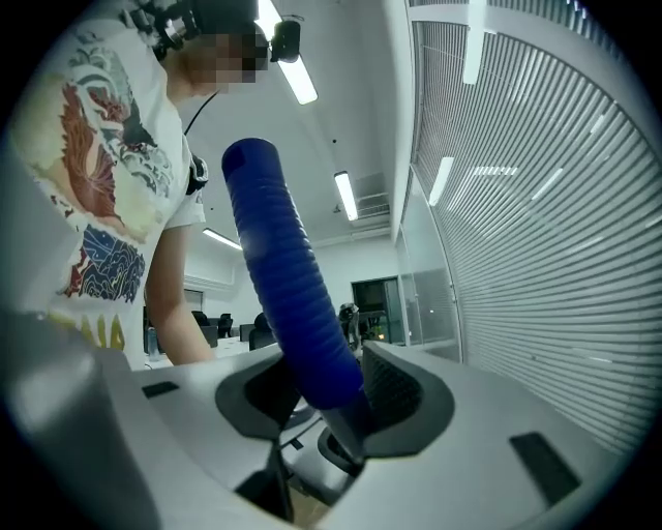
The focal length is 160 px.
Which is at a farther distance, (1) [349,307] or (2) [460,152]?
(1) [349,307]

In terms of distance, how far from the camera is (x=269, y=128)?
6.019ft

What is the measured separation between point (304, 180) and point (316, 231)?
5.344 ft

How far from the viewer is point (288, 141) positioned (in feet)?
6.887

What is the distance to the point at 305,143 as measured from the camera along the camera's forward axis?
7.184 ft

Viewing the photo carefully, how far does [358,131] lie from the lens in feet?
6.876

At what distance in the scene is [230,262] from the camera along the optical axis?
4.759 metres

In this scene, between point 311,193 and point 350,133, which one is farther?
point 311,193

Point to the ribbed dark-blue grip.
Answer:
(291, 299)

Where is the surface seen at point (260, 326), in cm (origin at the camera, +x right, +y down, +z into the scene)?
(-66.9, 55.4, 127.0)

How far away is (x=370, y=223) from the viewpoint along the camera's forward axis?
3.770 m

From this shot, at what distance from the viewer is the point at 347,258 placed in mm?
4141

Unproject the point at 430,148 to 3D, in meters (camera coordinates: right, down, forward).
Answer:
(0.710, -0.859, 0.881)

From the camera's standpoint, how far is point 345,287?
399.5cm

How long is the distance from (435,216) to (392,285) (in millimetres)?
3006

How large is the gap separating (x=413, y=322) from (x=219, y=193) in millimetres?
4676

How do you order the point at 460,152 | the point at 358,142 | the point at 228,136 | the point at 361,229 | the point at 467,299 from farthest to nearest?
the point at 361,229, the point at 358,142, the point at 228,136, the point at 467,299, the point at 460,152

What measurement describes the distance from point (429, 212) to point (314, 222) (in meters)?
3.453
